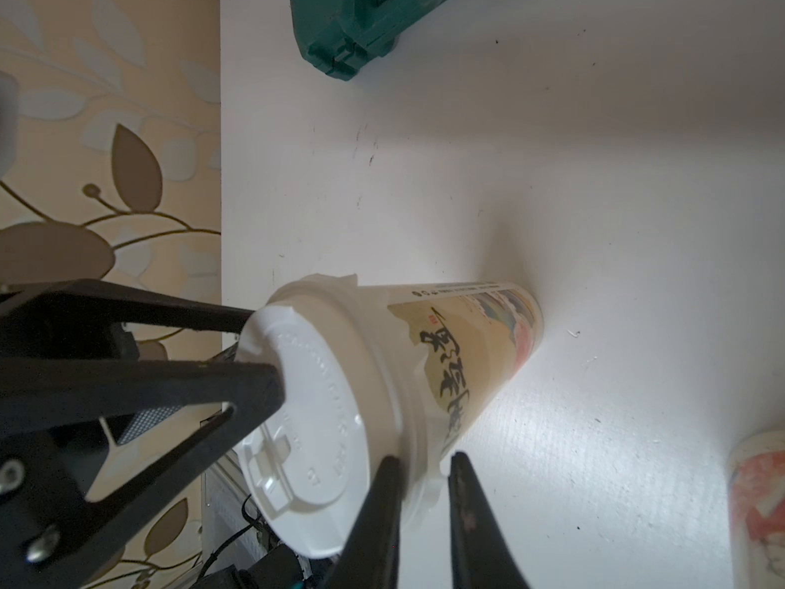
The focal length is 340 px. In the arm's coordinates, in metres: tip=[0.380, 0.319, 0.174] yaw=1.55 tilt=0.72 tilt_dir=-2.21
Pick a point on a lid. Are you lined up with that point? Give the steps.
Lid: at (303, 456)
Where the gripper would land if it went straight down: (562, 347)
Offset right in the picture ≈ -0.048 m
Offset up in the picture ≈ -0.009 m
Picture right, in the arm's axes = (cos(yaw), sin(yaw)) = (cos(1.55), sin(1.55)) = (0.021, 1.000)
Picture up, in the arm's axes = (-sin(yaw), cos(yaw)) = (-1.000, 0.021)
Move = offset right × picture right + offset up × picture up = -0.048 × (0.021, 1.000) + (-0.009) × (-1.000, 0.021) = (0.008, -0.048) m
New position = tip + move = (0.380, 0.319) + (0.008, -0.048) = (0.388, 0.271) m
Length of the move = √(0.008² + (-0.048)²) = 0.049 m
Lined up (within 0.02 m)? 0.049 ≥ 0.02, so no
